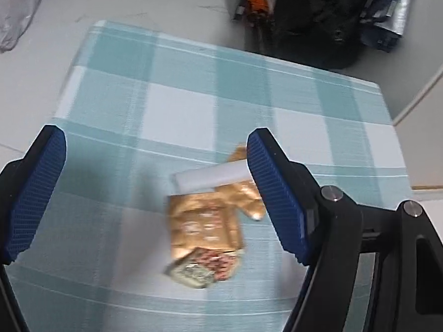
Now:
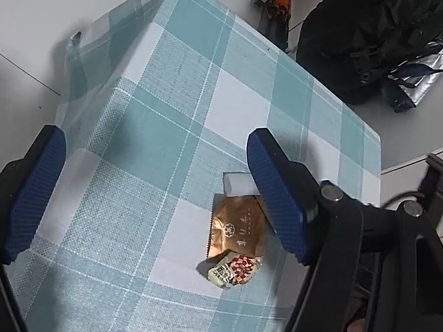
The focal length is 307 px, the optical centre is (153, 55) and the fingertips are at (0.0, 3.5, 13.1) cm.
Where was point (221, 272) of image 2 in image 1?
[193, 272]
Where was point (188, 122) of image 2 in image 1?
[121, 138]
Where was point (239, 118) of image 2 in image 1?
[180, 120]
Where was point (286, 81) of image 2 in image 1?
[232, 70]
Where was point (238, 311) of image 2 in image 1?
[233, 311]
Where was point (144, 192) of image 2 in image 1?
[88, 208]
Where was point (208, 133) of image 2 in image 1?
[147, 142]
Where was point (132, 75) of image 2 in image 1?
[61, 113]
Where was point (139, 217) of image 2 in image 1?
[87, 230]
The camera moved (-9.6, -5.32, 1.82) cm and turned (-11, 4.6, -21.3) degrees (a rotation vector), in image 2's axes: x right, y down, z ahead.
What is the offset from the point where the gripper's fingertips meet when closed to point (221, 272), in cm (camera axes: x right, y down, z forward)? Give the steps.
Match in image 1: (193, 272)
Lens distortion: too large to triangulate
Depth by eye ≈ 19.5 cm
Right of the camera ≈ 5.4 cm
Down from the camera ≈ 17.4 cm
From the fingertips = (right, down, depth) - fingertips = (5.4, 17.4, 19.5) - (0.0, 3.5, 13.1) = (5.4, 13.9, 6.4) cm
Is that point where the fingertips would close? no
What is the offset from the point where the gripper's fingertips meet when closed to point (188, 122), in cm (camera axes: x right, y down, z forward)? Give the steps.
Match in image 1: (121, 138)
Lens distortion: small
Without the rotation = (121, 138) rotated by (11, -4.6, 21.3) degrees = (81, 58)
Parallax in x = 81 - 188 = -107 px
Pixels from centre = 81 - 153 = -72 px
Depth = (focal length · move right - pixels from centre · move ahead) / parallax = (307 · (-9.6) - (-72) · 1.82) / (-107) = (-2947.2 - (-131.04)) / (-107) = -2816.16 / (-107) = 26.3 cm
Right of the camera = (x - centre x) · depth / focal length = (188 - 153) · 26.3 / 307 = 3.0 cm
Down from the camera = (y - centre y) · depth / focal length = (122 - 55) · 26.3 / 307 = 5.7 cm
From the fingertips = (right, down, depth) - fingertips = (3.0, 5.7, 26.3) - (0.0, 3.5, 13.1) = (3.0, 2.2, 13.2) cm
Is that point where the fingertips would close? no
